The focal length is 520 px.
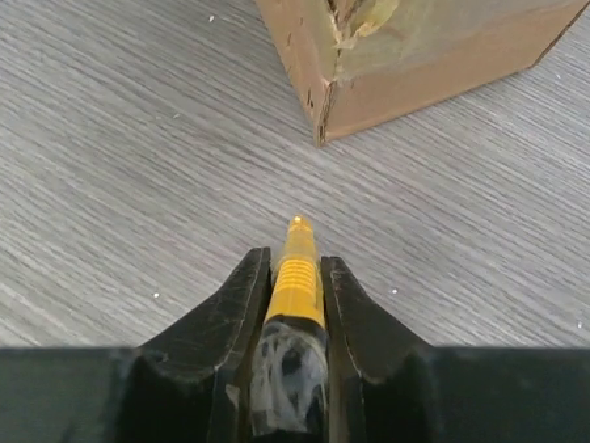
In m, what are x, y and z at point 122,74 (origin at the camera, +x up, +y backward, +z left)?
(0.064, -0.222, 0.075)

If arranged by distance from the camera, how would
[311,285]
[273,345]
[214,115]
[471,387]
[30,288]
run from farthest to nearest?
[214,115]
[30,288]
[311,285]
[273,345]
[471,387]

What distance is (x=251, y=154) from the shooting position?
0.216 m

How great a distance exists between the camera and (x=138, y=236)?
0.206 metres

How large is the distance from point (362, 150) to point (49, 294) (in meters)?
0.138

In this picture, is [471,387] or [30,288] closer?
[471,387]

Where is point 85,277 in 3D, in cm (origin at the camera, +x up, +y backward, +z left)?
(-2.2, -20.1, 8.1)

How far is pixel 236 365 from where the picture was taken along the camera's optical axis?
7.3cm

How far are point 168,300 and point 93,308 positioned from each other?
28 mm

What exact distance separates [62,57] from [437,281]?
0.187 m

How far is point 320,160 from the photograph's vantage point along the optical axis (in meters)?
0.217

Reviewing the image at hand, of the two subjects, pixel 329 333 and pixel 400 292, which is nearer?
pixel 329 333

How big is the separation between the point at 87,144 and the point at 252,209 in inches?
2.93

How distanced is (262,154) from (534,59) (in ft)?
0.415

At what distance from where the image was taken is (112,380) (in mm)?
34

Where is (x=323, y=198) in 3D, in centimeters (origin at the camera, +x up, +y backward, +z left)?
(1.0, -21.3, -1.2)

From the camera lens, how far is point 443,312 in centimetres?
20.4

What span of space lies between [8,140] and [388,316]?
0.609ft

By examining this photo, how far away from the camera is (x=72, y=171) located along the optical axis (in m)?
0.211

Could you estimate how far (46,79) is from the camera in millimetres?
220

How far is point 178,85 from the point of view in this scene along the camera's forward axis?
0.729ft

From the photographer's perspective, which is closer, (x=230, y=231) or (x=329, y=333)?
(x=329, y=333)

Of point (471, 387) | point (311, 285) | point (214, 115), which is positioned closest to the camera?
point (471, 387)
